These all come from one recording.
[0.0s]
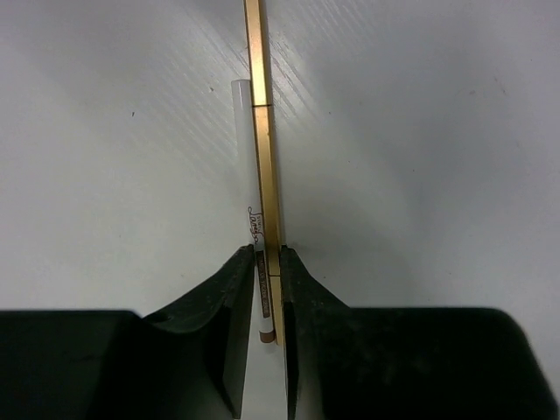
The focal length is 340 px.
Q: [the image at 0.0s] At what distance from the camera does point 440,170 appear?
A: That's 13.4 centimeters.
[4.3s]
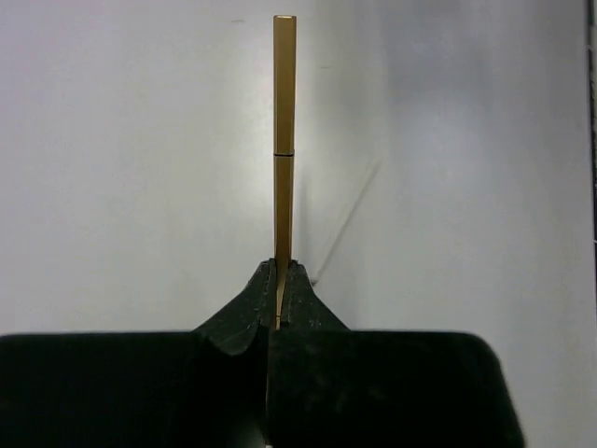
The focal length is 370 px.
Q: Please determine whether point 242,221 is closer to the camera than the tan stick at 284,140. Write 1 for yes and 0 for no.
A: 0
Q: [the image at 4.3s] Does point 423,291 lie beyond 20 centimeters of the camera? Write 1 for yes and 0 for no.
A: 1
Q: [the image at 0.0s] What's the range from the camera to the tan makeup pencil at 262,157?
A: It's about 13.8 centimeters away.
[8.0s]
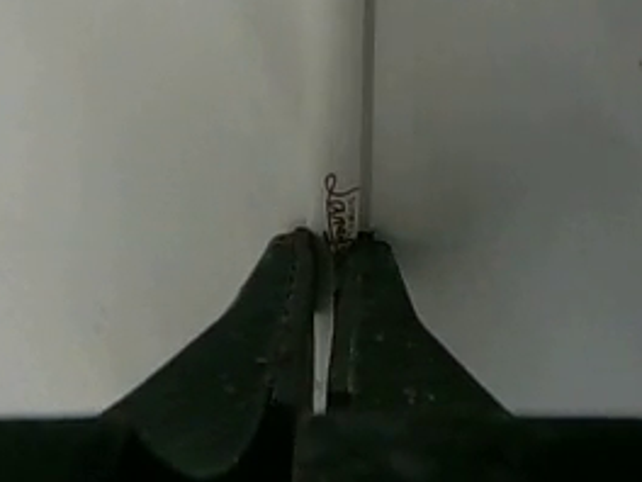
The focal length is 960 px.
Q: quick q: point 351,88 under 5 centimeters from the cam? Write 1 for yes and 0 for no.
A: 0
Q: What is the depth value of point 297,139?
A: About 13.9 centimeters.
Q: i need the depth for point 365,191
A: The depth is 14.1 centimeters.
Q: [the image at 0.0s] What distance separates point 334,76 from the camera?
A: That's 12.7 centimeters.
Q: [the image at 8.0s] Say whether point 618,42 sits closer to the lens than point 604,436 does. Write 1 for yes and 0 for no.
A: 0
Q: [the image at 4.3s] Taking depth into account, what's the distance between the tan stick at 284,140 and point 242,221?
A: Close to 18.8 centimeters.
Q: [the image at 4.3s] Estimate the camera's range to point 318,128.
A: 29.7 centimeters.
